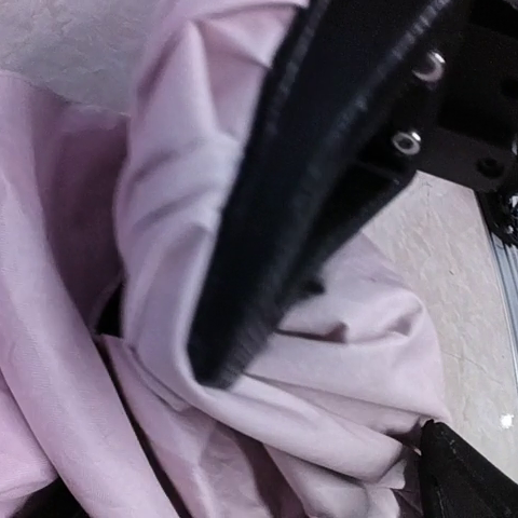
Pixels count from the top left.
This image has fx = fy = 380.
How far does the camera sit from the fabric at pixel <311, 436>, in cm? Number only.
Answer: 7
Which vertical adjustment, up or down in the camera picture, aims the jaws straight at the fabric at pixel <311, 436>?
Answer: up
